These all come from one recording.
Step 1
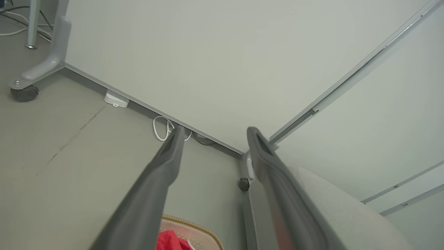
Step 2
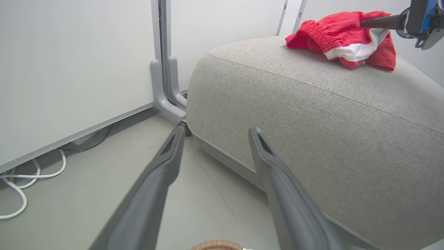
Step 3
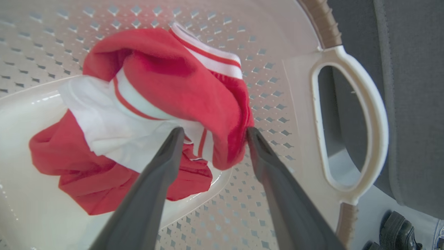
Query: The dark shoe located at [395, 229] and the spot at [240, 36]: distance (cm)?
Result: 74.9 cm.
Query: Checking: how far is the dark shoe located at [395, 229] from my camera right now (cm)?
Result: 48.7 cm.
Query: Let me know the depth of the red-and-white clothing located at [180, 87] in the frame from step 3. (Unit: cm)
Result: 8.9 cm.
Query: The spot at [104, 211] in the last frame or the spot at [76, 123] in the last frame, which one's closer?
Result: The spot at [76, 123] in the last frame.
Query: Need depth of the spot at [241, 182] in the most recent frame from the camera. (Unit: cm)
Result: 21.1 cm.
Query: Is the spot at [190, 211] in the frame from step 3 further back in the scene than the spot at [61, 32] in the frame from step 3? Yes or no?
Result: Yes.
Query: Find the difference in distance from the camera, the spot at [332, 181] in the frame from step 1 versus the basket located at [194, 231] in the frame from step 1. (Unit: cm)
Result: 71.1 cm.
